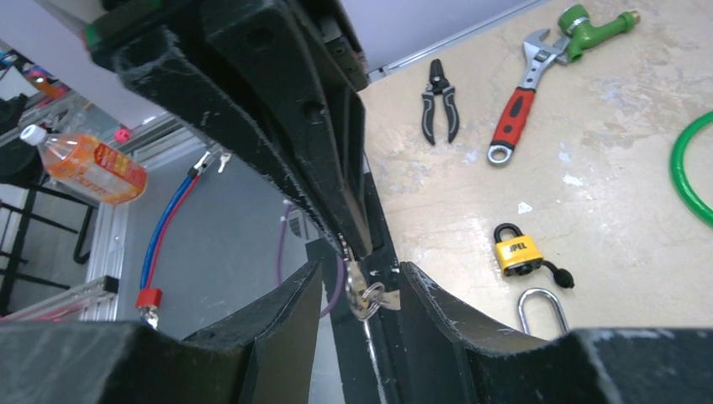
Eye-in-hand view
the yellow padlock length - 3 inches
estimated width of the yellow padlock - 2 inches
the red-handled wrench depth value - 22 inches
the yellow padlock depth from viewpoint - 17 inches
